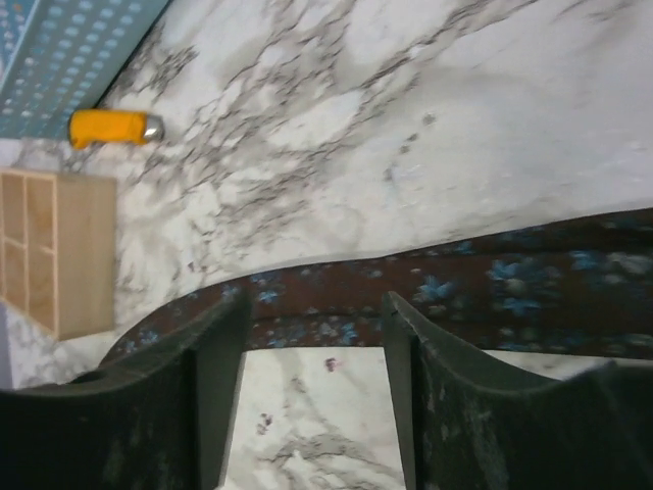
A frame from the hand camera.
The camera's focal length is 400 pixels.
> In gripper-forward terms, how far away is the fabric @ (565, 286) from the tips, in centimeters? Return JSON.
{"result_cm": 1.1}
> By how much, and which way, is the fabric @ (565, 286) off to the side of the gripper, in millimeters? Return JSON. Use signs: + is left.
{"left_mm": -102}
